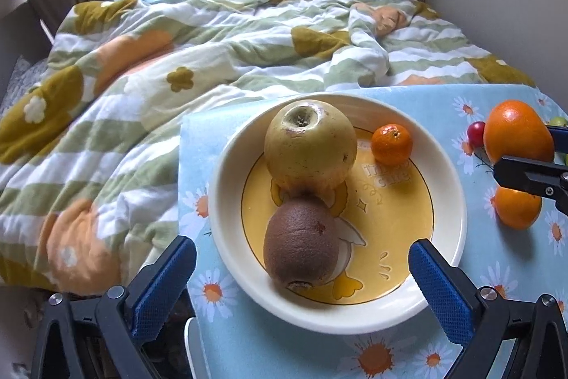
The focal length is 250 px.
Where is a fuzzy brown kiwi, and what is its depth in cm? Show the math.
Location: (299, 241)
Edges: (263, 243), (339, 237)
Size in pixels = √((339 − 263)² + (243 − 237)²) = 76 px
Physical size ≈ 4.9 cm
Depth = focal length × physical size ÷ size in pixels = 250 × 4.9 ÷ 76 = 16.1 cm
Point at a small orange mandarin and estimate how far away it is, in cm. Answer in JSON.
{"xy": [391, 143], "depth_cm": 20.2}
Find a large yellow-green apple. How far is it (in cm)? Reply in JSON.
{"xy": [310, 147], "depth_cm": 16.2}
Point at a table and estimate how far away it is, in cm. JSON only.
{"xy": [288, 374], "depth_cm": 13.2}
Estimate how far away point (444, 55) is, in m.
0.689
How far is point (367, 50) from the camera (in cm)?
51.6
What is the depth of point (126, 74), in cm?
49.0
